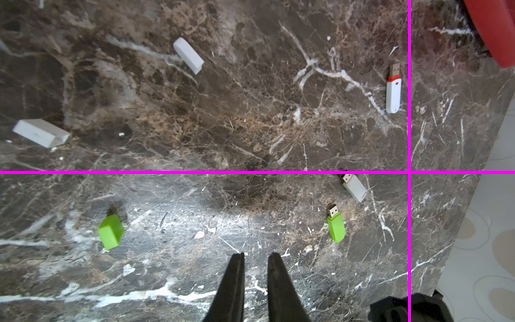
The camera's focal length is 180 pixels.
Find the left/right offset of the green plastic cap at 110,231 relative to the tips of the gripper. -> left by 10.3cm
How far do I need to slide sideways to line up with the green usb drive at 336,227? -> right by 10.7cm
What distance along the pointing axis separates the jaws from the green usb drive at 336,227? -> 11.3cm
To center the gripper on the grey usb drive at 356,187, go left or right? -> right
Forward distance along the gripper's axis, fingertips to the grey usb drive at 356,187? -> 13.4cm
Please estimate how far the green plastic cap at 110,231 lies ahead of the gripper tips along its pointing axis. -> 3.1cm
